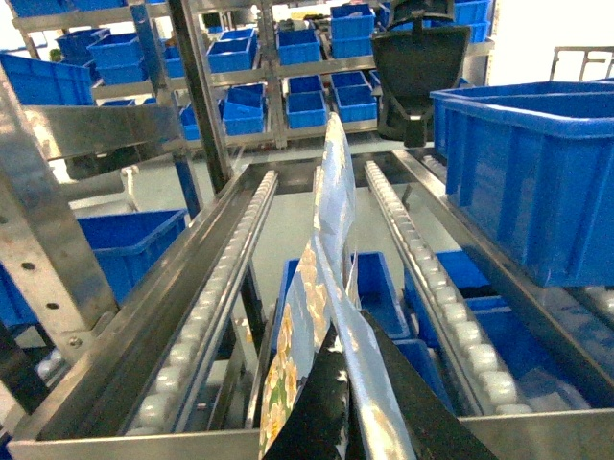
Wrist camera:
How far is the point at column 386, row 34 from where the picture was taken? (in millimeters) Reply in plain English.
The depth of the point at column 386, row 34 is 1743 mm.
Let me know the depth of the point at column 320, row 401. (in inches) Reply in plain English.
Looking through the camera, the point at column 320, row 401 is about 3 in away.
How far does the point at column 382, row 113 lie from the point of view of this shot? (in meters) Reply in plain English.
The point at column 382, row 113 sits 2.09 m from the camera.
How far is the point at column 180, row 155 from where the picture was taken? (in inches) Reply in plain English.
In camera coordinates, the point at column 180, row 155 has a depth of 38 in.
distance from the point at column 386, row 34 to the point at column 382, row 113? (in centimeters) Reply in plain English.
Measured in 3D, the distance from the point at column 386, row 34 to the point at column 382, row 113 is 43 cm.
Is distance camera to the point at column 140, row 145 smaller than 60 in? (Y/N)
Y
